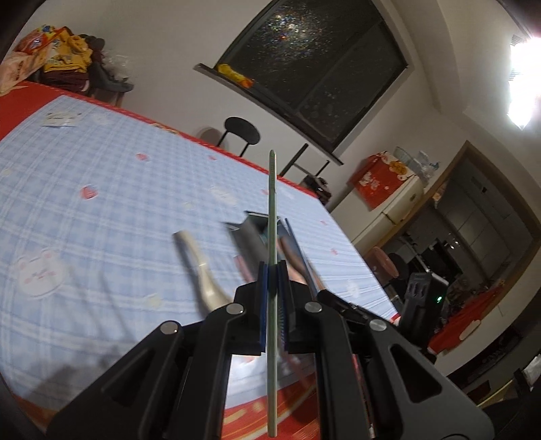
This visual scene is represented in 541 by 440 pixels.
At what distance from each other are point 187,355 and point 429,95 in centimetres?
292.8

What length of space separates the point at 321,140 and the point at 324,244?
4.792 ft

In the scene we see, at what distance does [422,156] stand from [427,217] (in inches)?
88.35

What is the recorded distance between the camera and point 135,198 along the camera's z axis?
26.4 centimetres

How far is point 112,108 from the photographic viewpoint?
0.375 metres

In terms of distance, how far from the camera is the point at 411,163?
1.668 m

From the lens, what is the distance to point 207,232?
32.2 centimetres

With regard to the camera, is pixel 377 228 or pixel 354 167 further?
pixel 354 167

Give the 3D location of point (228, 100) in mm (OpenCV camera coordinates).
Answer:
(-266, -741, 1162)

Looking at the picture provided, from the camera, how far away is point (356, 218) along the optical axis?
77.56 inches

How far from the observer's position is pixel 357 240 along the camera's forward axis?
1.904 meters

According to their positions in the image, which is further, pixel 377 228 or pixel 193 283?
pixel 377 228

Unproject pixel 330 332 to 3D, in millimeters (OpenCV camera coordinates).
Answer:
(21, 40, 63)

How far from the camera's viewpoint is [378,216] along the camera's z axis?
70.57 inches

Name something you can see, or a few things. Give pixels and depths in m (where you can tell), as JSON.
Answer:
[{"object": "table", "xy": [101, 189], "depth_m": 0.223}, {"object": "green chopstick", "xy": [273, 203]}]

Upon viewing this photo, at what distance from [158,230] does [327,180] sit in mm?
1990

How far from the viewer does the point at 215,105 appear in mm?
1146

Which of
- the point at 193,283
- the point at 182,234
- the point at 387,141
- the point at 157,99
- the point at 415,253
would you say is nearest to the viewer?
the point at 193,283
